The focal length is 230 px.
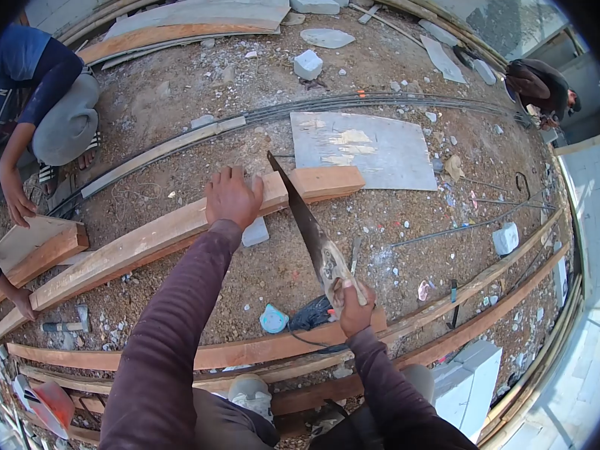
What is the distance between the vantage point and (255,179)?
1.416 feet

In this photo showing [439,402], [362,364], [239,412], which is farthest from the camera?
[439,402]

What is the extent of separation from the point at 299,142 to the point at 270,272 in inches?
14.78

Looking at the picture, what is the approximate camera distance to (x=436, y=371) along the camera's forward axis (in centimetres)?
56.6

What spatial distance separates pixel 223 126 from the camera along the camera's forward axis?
616 millimetres

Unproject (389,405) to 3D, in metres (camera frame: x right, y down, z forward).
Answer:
(0.163, 0.311, 0.290)

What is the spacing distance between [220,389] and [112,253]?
442mm

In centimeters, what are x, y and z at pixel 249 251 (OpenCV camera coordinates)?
(-12.9, 6.8, 58.1)

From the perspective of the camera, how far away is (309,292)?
596 millimetres

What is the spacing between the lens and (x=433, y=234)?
2.294 feet

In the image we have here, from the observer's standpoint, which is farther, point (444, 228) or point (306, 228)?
point (444, 228)

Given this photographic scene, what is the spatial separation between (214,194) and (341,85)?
64.5 cm

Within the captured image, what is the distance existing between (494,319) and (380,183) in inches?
28.59

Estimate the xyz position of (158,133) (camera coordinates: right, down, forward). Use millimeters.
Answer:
(-454, -307, 604)

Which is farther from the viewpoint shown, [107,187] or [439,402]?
[107,187]

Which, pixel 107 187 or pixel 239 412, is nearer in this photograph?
pixel 239 412

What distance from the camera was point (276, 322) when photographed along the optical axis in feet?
1.762

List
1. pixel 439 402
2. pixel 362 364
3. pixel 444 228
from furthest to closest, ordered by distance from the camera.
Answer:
pixel 444 228 > pixel 439 402 > pixel 362 364

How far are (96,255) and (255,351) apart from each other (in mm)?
470

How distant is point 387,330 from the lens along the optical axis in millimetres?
558

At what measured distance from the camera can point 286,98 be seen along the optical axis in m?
0.690

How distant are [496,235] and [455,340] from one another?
52.0 cm

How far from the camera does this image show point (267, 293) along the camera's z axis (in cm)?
58.0
